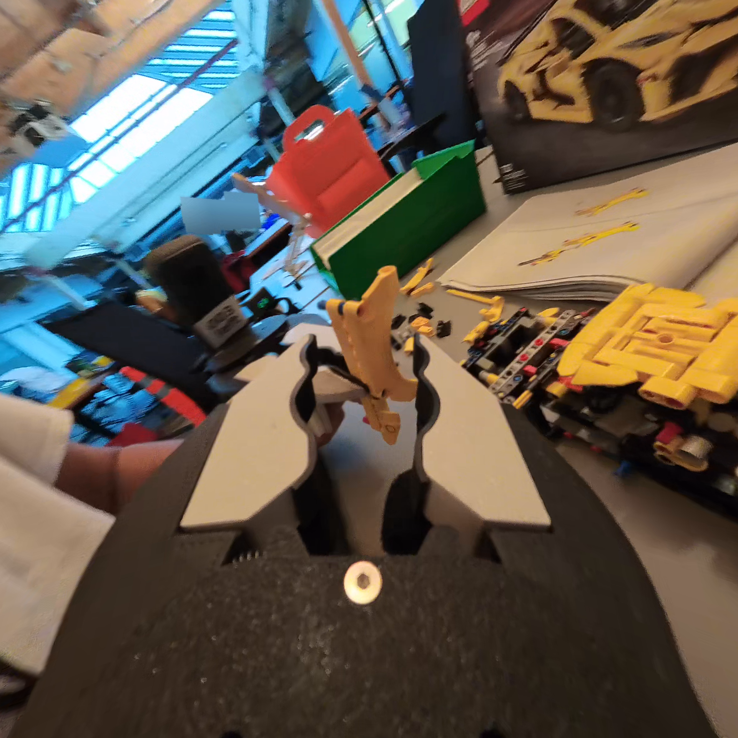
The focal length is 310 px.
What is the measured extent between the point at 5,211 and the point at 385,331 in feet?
23.03

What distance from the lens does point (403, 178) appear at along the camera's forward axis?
630mm

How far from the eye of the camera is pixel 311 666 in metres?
0.04

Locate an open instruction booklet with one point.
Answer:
[599, 247]

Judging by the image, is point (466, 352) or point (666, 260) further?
point (466, 352)

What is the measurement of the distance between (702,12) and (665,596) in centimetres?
44.0

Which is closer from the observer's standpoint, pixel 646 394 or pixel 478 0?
pixel 646 394

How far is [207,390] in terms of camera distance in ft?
3.26

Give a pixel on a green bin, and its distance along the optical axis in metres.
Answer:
[403, 231], 0.481 metres

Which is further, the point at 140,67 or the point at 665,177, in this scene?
the point at 140,67

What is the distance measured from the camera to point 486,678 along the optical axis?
40mm

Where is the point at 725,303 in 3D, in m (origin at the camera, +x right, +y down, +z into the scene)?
(0.152, -0.028, 0.132)

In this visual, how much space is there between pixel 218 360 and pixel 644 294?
0.27 metres

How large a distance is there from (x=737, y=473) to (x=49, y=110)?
17.595ft

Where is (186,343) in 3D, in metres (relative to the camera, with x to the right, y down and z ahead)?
(-0.723, -0.103, 1.230)

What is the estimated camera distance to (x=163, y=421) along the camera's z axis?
10.128 ft

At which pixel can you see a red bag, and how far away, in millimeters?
(327, 168), 910 millimeters

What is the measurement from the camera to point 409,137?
952 millimetres

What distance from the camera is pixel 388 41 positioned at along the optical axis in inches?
192.40

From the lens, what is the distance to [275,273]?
133.4cm
